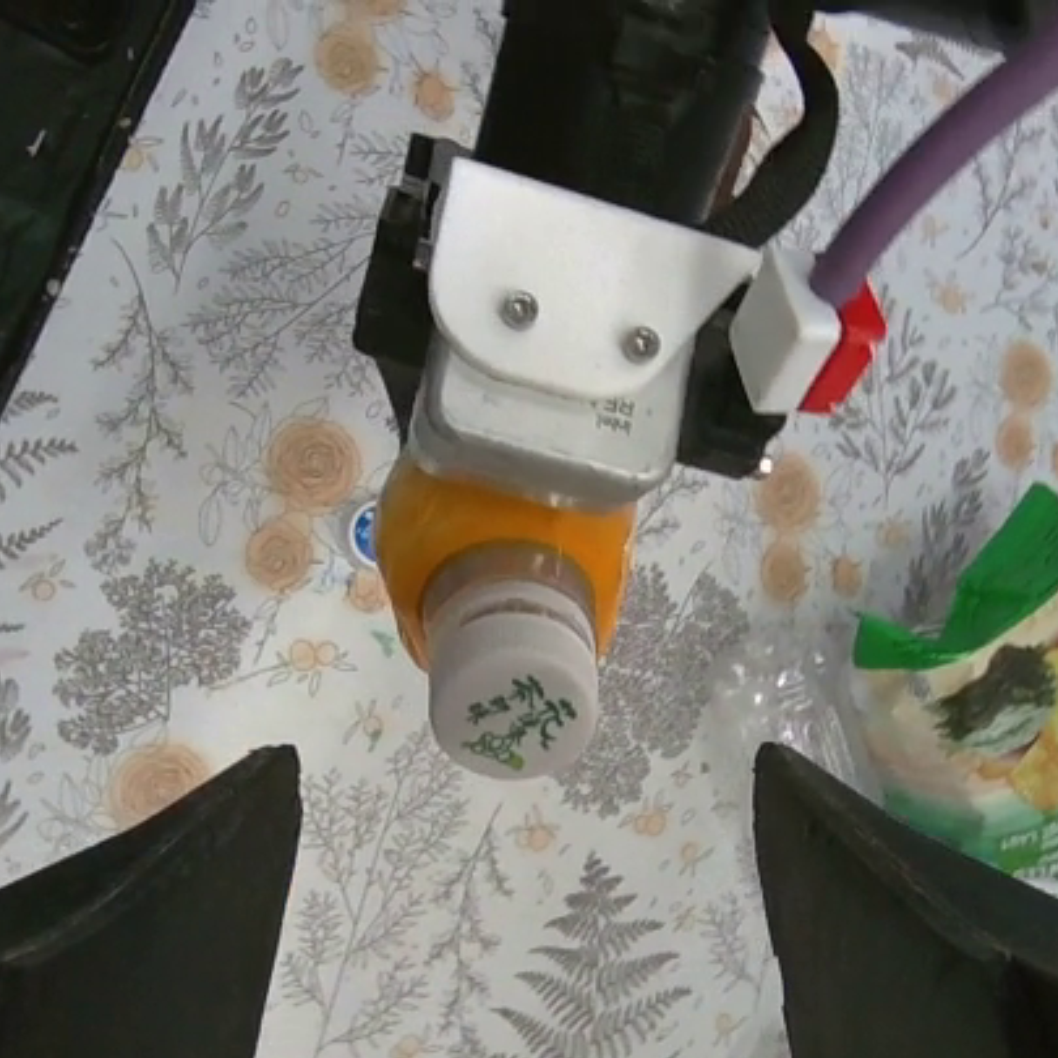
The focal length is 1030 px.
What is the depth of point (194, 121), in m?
0.411
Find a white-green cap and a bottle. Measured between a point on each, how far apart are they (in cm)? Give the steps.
White-green cap: pixel (513, 646), depth ≈ 17.3 cm
Bottle: pixel (508, 586), depth ≈ 18.1 cm
Offset in the image plane ≈ 1.1 cm
Depth offset = 18.1 - 17.3 = 0.8 cm
Total distance = √(offset in the image plane² + depth offset²) = √(1.1² + 0.8²) = 1.4 cm
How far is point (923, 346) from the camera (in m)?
0.554
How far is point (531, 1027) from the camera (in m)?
0.466
